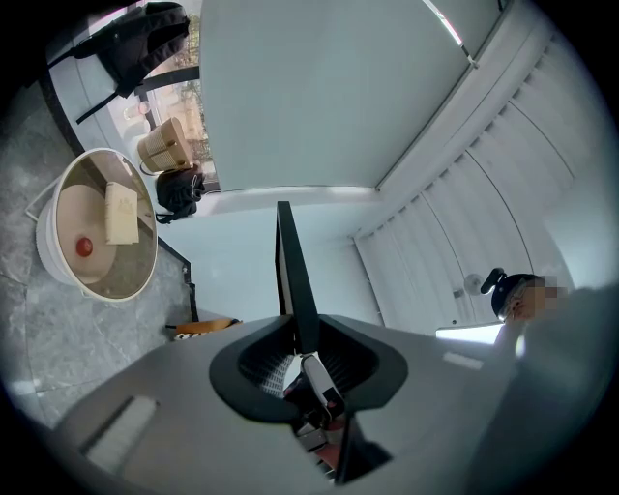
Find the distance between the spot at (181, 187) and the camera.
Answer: It's about 0.669 m away.
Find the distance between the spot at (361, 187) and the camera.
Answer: It's about 1.674 m away.
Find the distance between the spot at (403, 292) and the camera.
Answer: It's about 1.947 m away.
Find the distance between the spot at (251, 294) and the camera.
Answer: It's about 1.851 m away.
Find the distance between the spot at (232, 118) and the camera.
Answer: It's about 0.621 m away.
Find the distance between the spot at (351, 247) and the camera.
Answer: It's about 2.636 m away.
